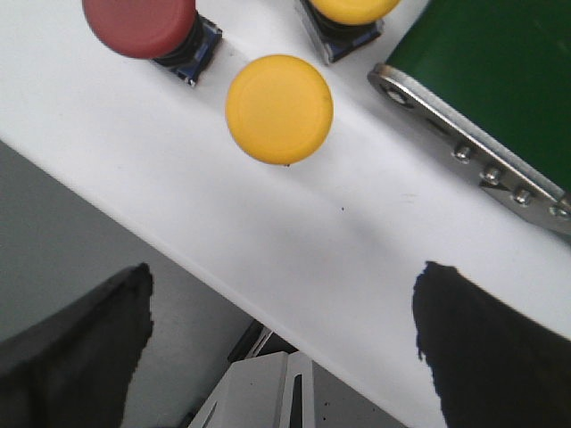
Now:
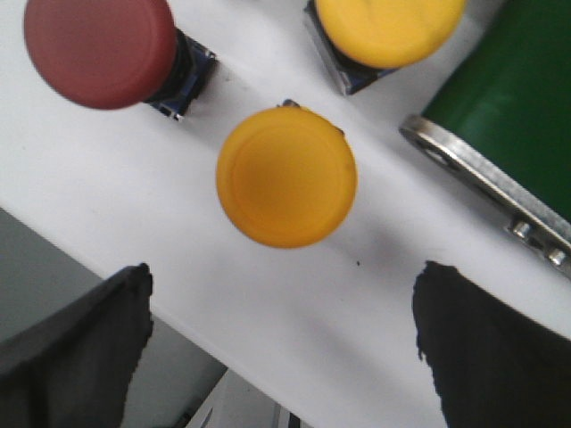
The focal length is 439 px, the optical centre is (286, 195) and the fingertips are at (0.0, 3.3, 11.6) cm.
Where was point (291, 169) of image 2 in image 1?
[282, 100]
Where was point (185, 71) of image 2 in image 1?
[198, 40]
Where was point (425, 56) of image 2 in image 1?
[384, 13]
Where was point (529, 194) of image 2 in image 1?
[463, 117]
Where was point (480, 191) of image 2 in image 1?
[432, 125]
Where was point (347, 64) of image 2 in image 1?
[328, 32]
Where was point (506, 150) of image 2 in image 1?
[446, 85]
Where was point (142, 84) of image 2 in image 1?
[169, 38]
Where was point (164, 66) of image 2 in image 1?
[188, 22]
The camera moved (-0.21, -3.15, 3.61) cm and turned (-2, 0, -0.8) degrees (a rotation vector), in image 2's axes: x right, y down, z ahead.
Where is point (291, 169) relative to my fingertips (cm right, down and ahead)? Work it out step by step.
In image 1: (282, 100)
Lens distortion: small
Without the rotation = (282, 100) rotated by (2, 0, 0.8) degrees = (283, 84)
Parallax in y = 84 - 169 = -85 px
Pixels from centre = 84 - 195 = -111 px
Depth = (focal length * move down - pixels from centre * move ahead) / parallax = (439 * (-3.15) - (-111) * 3.61) / (-85) = (-1382.85 - (-400.71)) / (-85) = -982.14 / (-85) = 11.6 cm
Right of the camera = (x - centre x) * depth / focal length = (291 - 286) * 11.6 / 439 = 0.1 cm
Down from the camera = (y - centre y) * depth / focal length = (169 - 195) * 11.6 / 439 = -0.7 cm
From the fingertips = (right, down, depth) - fingertips = (0.1, -0.7, 11.6) - (0.0, 3.3, 11.6) = (0.1, -4.0, 0.0) cm
Between the fingers? no
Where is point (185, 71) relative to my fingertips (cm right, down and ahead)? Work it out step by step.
In image 1: (198, 40)
Lens distortion: small
Without the rotation = (198, 40) rotated by (2, 0, 0.8) degrees = (199, 21)
Parallax in y = 21 - 71 = -50 px
Pixels from centre = 21 - 195 = -174 px
Depth = (focal length * move down - pixels from centre * move ahead) / parallax = (439 * (-3.15) - (-174) * 3.61) / (-50) = (-1382.85 - (-628.14)) / (-50) = -754.71 / (-50) = 15.1 cm
Right of the camera = (x - centre x) * depth / focal length = (185 - 286) * 15.1 / 439 = -3.5 cm
Down from the camera = (y - centre y) * depth / focal length = (71 - 195) * 15.1 / 439 = -4.3 cm
From the fingertips = (right, down, depth) - fingertips = (-3.5, -4.3, 15.1) - (0.0, 3.3, 11.6) = (-3.5, -7.6, 3.5) cm
Between the fingers? no
